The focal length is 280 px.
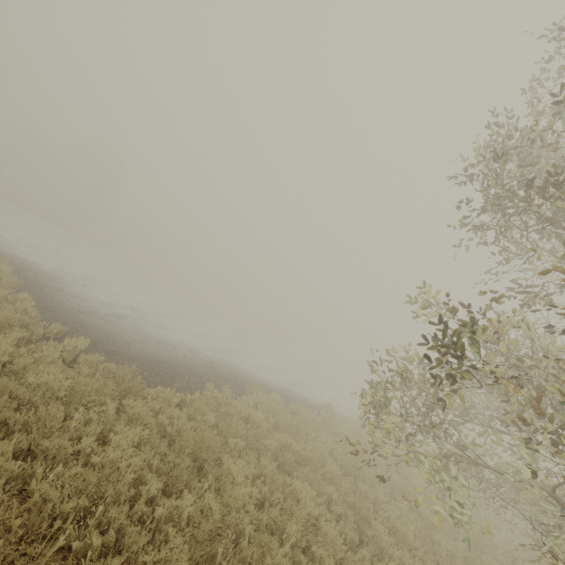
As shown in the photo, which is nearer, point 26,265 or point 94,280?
point 26,265

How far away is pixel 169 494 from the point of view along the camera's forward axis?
4.99 meters

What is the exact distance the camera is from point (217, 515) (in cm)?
446

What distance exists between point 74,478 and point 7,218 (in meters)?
33.2

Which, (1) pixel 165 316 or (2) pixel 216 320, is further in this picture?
(2) pixel 216 320

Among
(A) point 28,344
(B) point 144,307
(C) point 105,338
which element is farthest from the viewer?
(B) point 144,307

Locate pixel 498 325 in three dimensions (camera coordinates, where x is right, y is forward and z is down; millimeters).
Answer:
(2968, 3885, 589)

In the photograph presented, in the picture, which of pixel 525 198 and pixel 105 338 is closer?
pixel 525 198

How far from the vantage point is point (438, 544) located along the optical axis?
22.7 ft

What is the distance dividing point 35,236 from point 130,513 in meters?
29.5

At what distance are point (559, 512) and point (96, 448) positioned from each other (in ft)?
22.9

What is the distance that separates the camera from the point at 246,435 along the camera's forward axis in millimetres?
7703

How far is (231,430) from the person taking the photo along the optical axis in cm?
739

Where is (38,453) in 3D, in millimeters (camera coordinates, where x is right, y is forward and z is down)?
(-3632, 4203, 2542)

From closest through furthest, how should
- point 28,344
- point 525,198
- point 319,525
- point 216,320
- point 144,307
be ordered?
point 525,198
point 319,525
point 28,344
point 144,307
point 216,320

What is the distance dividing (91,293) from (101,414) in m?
12.2

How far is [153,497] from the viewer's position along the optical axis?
15.5ft

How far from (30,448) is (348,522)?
638cm

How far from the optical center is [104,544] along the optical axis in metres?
3.61
